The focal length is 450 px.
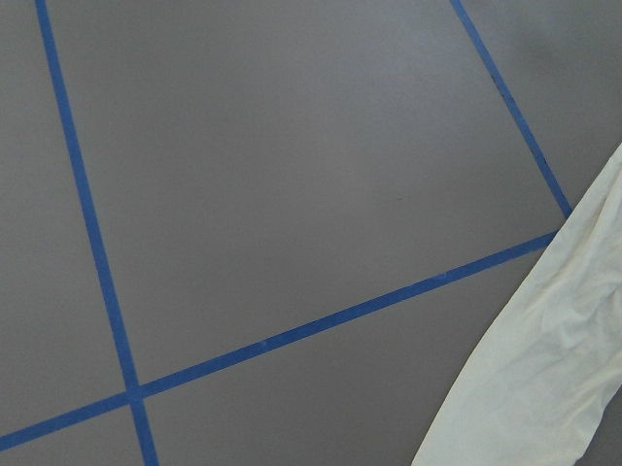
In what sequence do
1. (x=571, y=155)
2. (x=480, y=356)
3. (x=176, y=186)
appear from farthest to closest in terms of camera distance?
(x=571, y=155) > (x=176, y=186) > (x=480, y=356)

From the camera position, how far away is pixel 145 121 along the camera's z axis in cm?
41.4

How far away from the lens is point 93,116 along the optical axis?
1.350 feet

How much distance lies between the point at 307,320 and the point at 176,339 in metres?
0.106

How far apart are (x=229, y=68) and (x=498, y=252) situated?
0.992 feet

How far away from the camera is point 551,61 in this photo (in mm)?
460

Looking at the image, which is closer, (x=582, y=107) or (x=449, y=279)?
(x=449, y=279)

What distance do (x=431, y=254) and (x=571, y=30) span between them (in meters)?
0.298

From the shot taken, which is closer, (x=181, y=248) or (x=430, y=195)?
(x=181, y=248)

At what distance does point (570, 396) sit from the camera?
36.5 centimetres

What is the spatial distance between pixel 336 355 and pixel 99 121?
11.67 inches

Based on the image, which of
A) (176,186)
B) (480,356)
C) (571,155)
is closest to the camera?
(480,356)

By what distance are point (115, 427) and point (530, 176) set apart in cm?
41.4

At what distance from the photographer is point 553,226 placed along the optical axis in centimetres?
41.0

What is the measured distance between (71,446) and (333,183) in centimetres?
29.5

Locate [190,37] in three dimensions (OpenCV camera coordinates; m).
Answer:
(-0.119, -0.194, 0.441)

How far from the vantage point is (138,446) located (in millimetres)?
340

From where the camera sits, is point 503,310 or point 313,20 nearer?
point 503,310

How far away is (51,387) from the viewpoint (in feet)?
1.138

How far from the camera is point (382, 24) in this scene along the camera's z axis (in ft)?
1.508

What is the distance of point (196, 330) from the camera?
14.39 inches

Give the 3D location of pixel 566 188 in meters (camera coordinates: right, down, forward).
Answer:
(0.237, -0.044, 0.421)

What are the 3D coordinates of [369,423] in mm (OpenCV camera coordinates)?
(46, 148, 354)
